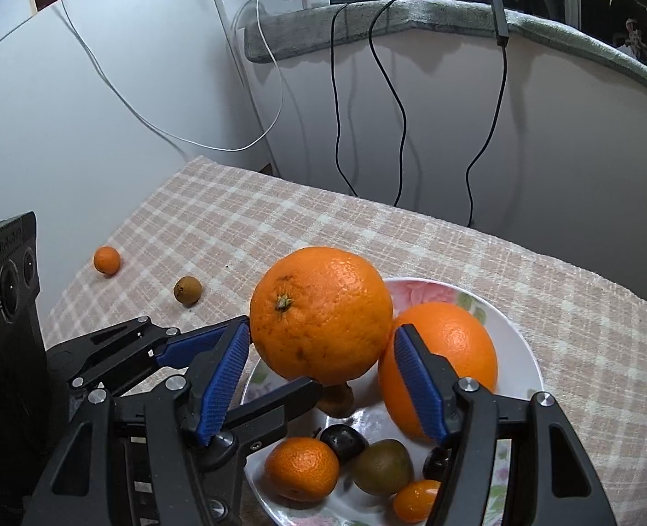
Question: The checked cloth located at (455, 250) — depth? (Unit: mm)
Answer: 226 mm

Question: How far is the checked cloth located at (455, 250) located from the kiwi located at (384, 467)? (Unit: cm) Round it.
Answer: 18 cm

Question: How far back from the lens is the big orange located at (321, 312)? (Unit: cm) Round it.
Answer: 12 cm

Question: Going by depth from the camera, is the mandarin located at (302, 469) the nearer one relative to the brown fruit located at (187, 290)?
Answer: yes

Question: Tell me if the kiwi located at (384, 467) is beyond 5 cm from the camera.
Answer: yes

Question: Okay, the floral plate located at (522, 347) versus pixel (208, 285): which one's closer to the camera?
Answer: the floral plate located at (522, 347)

